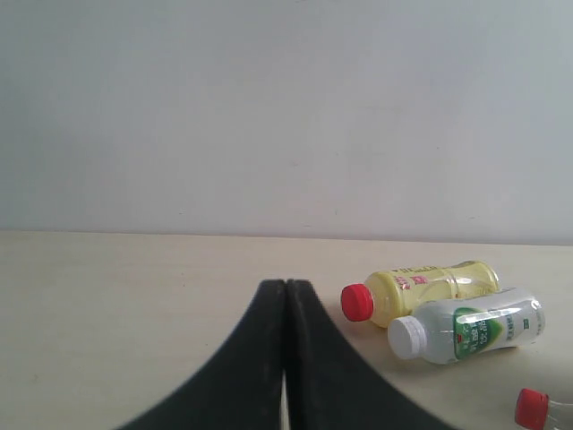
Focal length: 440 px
> How much do I need to move up or down, in my own frame, to center the gripper on the green label at 476,331 in m?
Move 0.213 metres down.
> How much do I need to move up or down, in my own frame, to center the gripper on the white bottle at 444,331 in m?
Move 0.207 metres down.
> How far is the white bottle at 444,331 beyond where the jaws currently end, along the gripper axis in m?
Approx. 0.260 metres.
